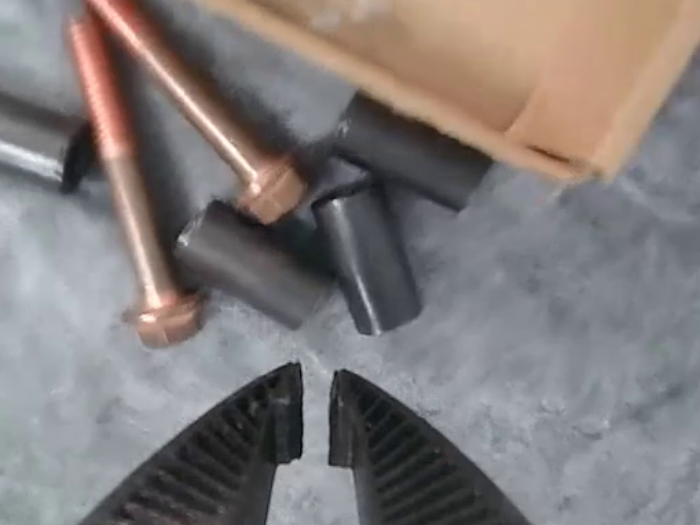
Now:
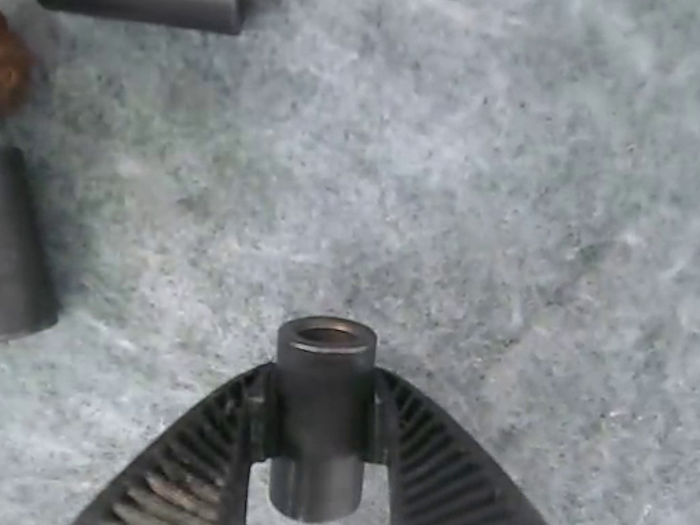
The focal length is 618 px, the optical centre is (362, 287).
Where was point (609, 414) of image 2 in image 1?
[649, 505]
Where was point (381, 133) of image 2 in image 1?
[553, 269]
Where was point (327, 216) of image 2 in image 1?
[494, 318]
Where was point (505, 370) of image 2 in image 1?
[585, 457]
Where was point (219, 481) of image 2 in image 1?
on the gripper
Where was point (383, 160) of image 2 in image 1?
[548, 288]
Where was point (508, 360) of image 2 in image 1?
[589, 450]
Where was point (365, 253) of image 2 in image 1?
[512, 350]
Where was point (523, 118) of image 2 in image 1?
[660, 284]
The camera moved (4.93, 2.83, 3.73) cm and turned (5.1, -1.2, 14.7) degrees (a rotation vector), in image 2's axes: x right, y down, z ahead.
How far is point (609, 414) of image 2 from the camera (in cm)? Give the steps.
In image 1: (649, 505)
Lens distortion: small
Without the rotation = (649, 505) rotated by (-5.1, 1.2, -14.7) degrees = (729, 485)
Disparity in x = 729 - 609 = 120 px
Pixels from centre = 729 - 362 = 367 px
Depth = (focal length * move right - pixels from centre * move ahead) / disparity = (618 * 4.93 - 367 * 3.73) / 120 = (3046.74 - 1368.91) / 120 = 1677.83 / 120 = 14.0 cm
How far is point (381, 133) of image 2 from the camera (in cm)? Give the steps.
In image 1: (553, 269)
Lens distortion: small
Without the rotation = (553, 269) rotated by (-5.1, 1.2, -14.7) degrees = (563, 274)
Disparity in x = 563 - 381 = 182 px
Pixels from centre = 563 - 362 = 201 px
Depth = (focal length * move right - pixels from centre * move ahead) / disparity = (618 * 4.93 - 201 * 3.73) / 182 = (3046.74 - 749.73) / 182 = 2297.01 / 182 = 12.6 cm
